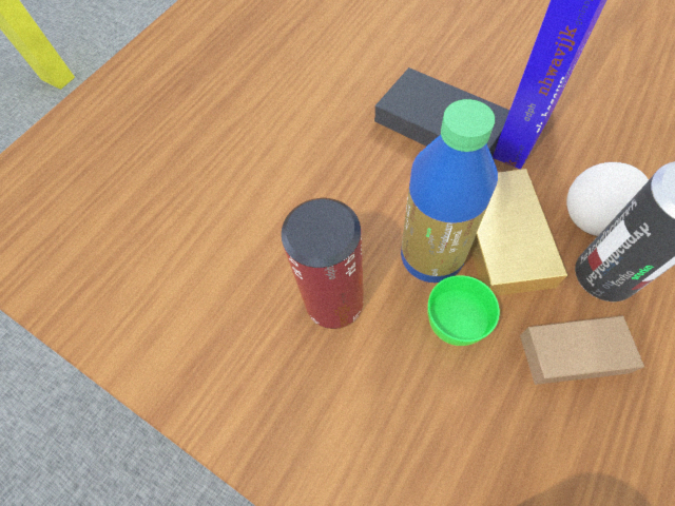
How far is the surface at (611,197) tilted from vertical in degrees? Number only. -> 53
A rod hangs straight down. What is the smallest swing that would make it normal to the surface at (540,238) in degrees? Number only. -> 0
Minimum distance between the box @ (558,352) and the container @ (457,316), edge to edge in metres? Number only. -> 0.024
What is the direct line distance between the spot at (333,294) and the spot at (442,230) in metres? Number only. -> 0.093
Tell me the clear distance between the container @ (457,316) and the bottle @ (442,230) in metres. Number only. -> 0.007
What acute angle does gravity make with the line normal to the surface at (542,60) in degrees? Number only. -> 90
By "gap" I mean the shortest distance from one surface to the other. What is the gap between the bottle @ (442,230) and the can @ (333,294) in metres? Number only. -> 0.048
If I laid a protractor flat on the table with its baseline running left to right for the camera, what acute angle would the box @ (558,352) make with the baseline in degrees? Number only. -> 6
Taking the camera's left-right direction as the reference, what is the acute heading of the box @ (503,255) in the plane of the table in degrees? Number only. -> 84
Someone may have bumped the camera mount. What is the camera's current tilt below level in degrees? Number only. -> 62
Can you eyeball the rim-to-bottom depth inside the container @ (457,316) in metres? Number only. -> 0.023
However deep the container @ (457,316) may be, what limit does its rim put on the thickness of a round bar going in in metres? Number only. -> 0.056
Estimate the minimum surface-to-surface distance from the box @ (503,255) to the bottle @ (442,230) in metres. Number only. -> 0.006
